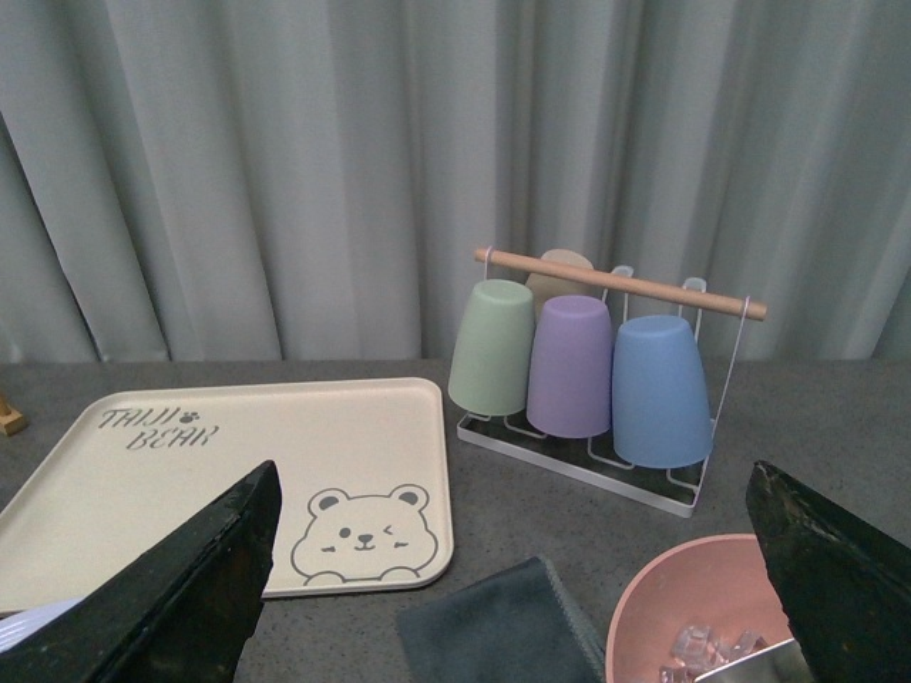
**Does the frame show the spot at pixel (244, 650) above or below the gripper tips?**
The spot at pixel (244, 650) appears below the gripper tips in the frame.

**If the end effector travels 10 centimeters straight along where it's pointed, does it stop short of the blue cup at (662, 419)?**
yes

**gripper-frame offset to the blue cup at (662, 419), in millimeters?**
Using the gripper's own axes, the move from the fingertips to the blue cup at (662, 419) is 146 millimeters right, 188 millimeters down and 265 millimeters forward.

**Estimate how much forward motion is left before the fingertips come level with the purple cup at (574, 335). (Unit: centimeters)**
In the gripper's forward direction, the gap from the tips to the purple cup at (574, 335) measures 31.5 centimeters.

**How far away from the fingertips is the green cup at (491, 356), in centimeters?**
The green cup at (491, 356) sits 38.2 centimeters from the gripper's fingertips.

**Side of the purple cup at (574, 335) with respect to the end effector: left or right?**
To line up with the purple cup at (574, 335), the gripper must shift right.

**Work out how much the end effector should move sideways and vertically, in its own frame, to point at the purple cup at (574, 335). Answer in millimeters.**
In the end effector's frame, pointing the fingers straight at the purple cup at (574, 335) calls for a shift of 84 millimeters right and 144 millimeters down.

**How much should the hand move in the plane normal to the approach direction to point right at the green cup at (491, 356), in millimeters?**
The alignment correction needed for the green cup at (491, 356) in gripper coordinates is 21 millimeters right and 177 millimeters down.

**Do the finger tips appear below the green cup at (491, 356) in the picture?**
Yes.

